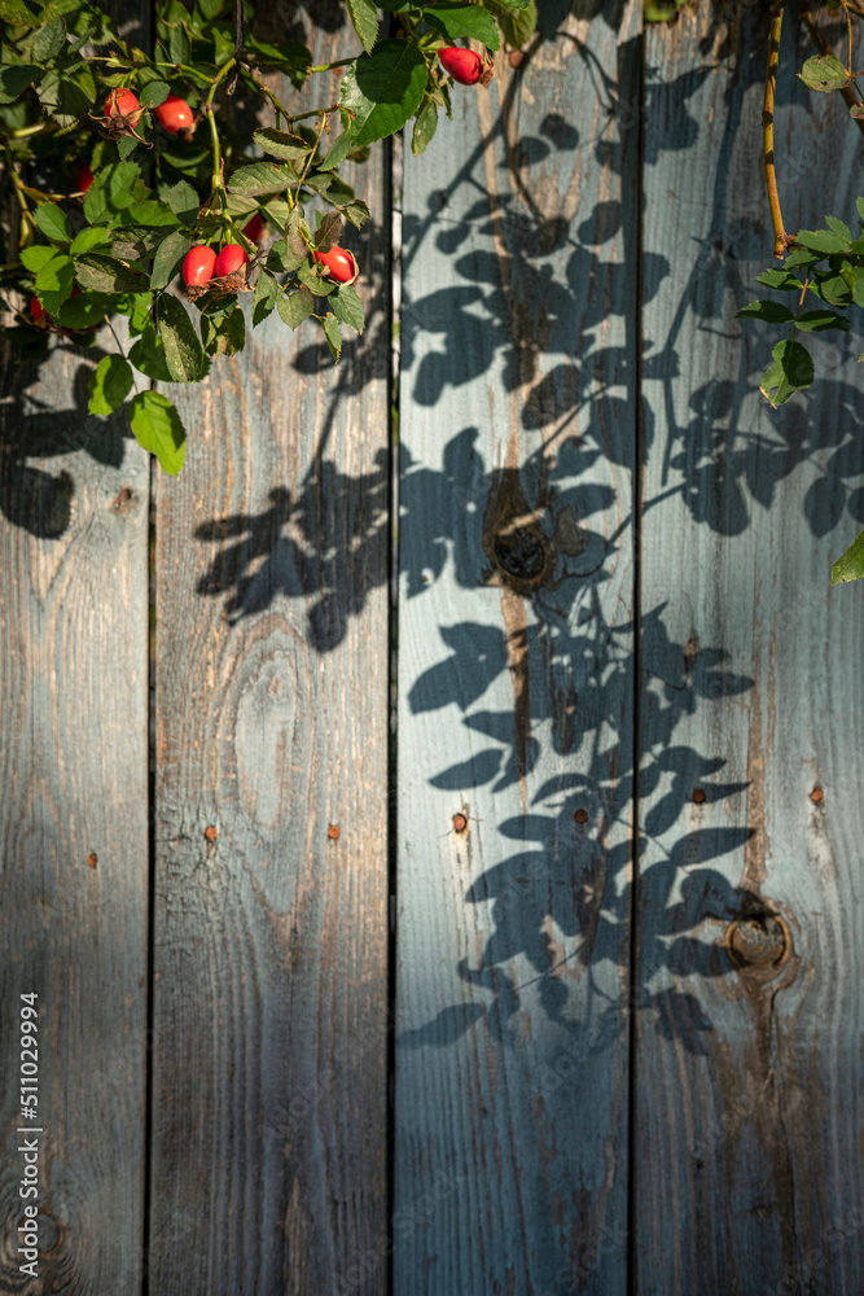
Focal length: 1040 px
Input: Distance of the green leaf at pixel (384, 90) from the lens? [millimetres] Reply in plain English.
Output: Roughly 377mm.
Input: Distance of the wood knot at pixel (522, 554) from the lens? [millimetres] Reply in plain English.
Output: Roughly 528mm.
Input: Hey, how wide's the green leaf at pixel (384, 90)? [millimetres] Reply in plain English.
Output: 29mm
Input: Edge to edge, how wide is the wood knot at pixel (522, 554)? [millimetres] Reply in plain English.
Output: Around 31mm, I'd say.
